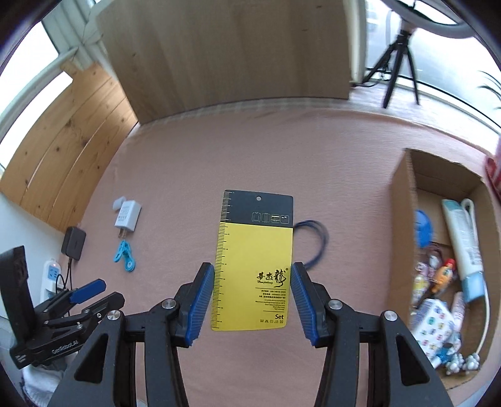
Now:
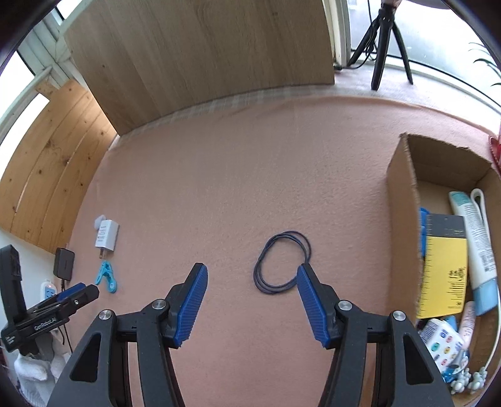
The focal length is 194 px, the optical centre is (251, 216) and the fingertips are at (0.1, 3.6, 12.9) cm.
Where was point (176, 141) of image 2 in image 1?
[202, 135]
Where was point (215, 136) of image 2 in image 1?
[242, 134]
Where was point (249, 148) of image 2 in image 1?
[274, 148]
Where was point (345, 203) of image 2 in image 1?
[355, 201]
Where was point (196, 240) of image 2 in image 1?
[219, 225]
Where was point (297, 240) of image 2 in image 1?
[317, 228]
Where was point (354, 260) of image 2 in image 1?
[362, 248]
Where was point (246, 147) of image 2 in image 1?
[271, 147]
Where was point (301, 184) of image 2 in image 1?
[320, 183]
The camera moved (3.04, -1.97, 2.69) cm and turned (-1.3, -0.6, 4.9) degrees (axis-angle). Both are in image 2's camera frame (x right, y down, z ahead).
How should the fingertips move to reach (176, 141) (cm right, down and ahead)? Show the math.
Same point in image 1: (202, 135)
Lens distortion: too large to triangulate
Depth by eye ≈ 29.6 cm
Right of the camera ≈ -13.0 cm
Down from the camera ≈ -12.9 cm
From the fingertips = (right, down, depth) - fingertips = (-13.0, -12.9, 29.6) - (0.1, 3.6, 12.9) = (-13.1, -16.5, 16.7) cm
Between the fingers? no
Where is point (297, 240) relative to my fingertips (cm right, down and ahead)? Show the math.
Same point in image 1: (317, 228)
Lens distortion: small
Without the rotation = (317, 228) rotated by (1.3, 0.6, -4.9) degrees = (320, 218)
Shift in x = 320 - 297 = 23 px
Pixels from centre = 320 - 251 = 69 px
Depth = (focal length * move right - pixels from centre * move ahead) / shift = (194 * 3.04 - 69 * 2.69) / 23 = (589.76 - 185.61) / 23 = 404.15 / 23 = 17.6 cm
Right of the camera = (x - centre x) * depth / focal length = (297 - 251) * 17.6 / 194 = 4.2 cm
Down from the camera = (y - centre y) * depth / focal length = (240 - 216) * 17.6 / 194 = 2.2 cm
From the fingertips = (right, down, depth) - fingertips = (4.2, 2.2, 17.6) - (0.1, 3.6, 12.9) = (4.1, -1.4, 4.7) cm
Between the fingers? no
